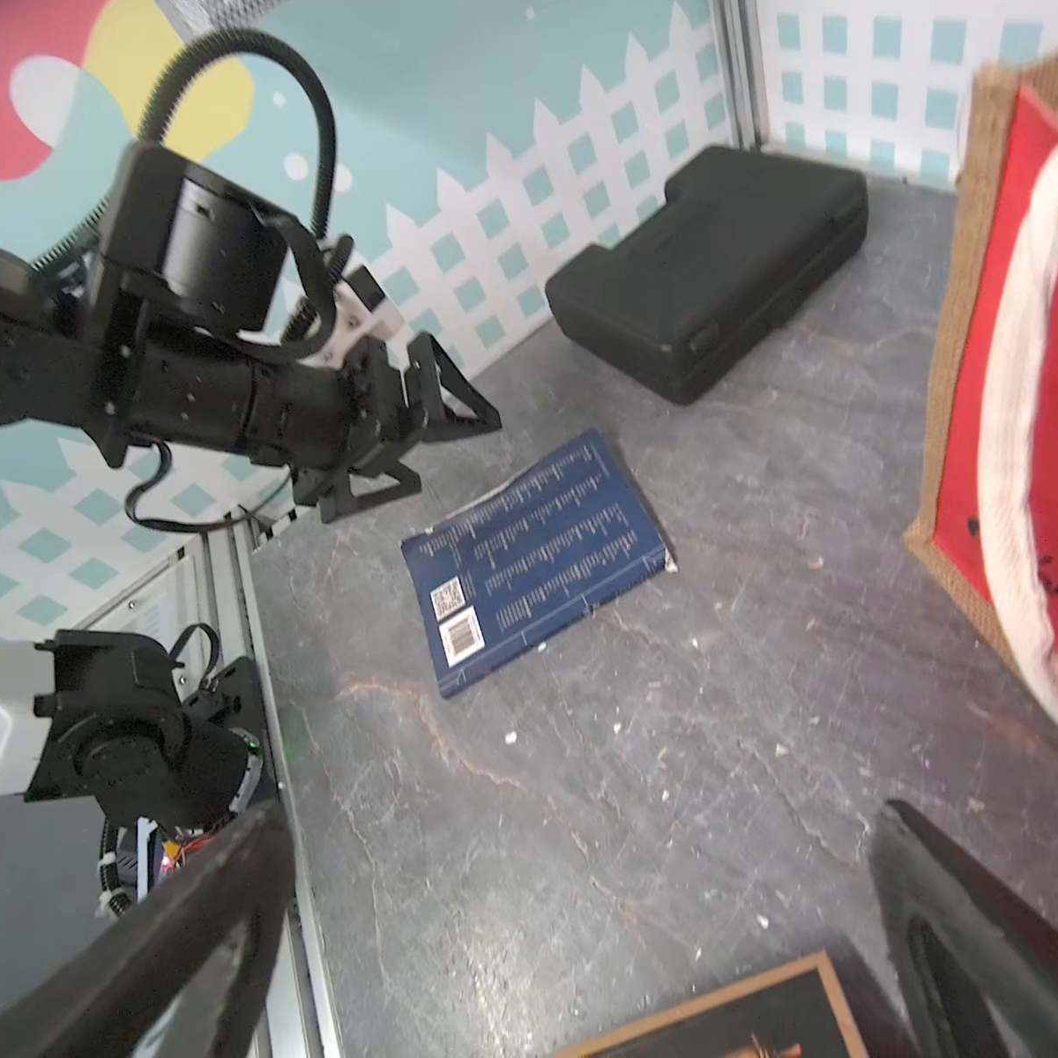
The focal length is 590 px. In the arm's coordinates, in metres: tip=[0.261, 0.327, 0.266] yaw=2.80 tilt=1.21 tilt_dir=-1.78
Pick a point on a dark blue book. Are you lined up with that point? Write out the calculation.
Dark blue book: at (559, 541)
Spot straight below the gripper: (758, 995)
Offset right in the image ≈ -0.101 m
Offset up in the image ≈ 0.257 m
Image right, in the arm's axes = (cos(yaw), sin(yaw)) = (cos(2.80), sin(2.80)) = (-0.942, 0.335)
Image up, in the arm's axes = (-sin(yaw), cos(yaw)) = (-0.335, -0.942)
Move = offset right * image right + offset up * image up = -0.101 * (-0.942, 0.335) + 0.257 * (-0.335, -0.942) = (0.009, -0.276) m
Goal = tip + move = (0.261, 0.327) + (0.009, -0.276) = (0.270, 0.051) m
Distance to move = sqrt(0.009^2 + (-0.276)^2) = 0.276 m
Lined up (within 0.02 m)? 0.276 >= 0.02, so no
